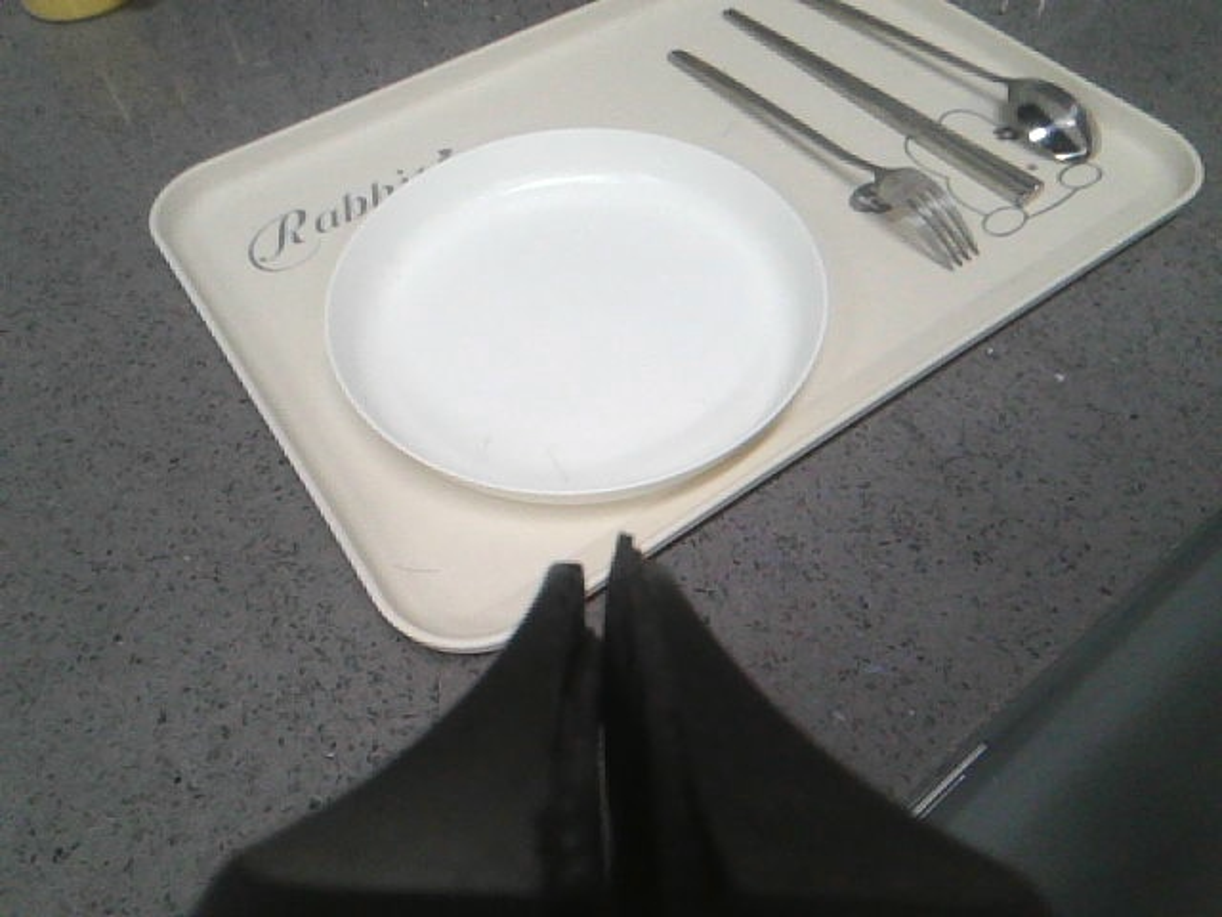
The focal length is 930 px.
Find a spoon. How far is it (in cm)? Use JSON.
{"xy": [1045, 119], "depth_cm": 41.3}
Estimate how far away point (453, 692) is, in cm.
27.6
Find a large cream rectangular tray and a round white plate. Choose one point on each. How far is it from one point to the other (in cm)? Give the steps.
Large cream rectangular tray: pixel (252, 224), depth ≈ 40.1 cm
Round white plate: pixel (575, 314), depth ≈ 36.1 cm
Difference in the image plane ≈ 14.5 cm
Depth difference = 40.1 - 36.1 = 4.0 cm
Total distance = √(difference in the image plane² + depth difference²) = √(14.5² + 4.0²) = 15.0 cm
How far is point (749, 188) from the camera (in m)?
0.376
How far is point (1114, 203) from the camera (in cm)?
38.9
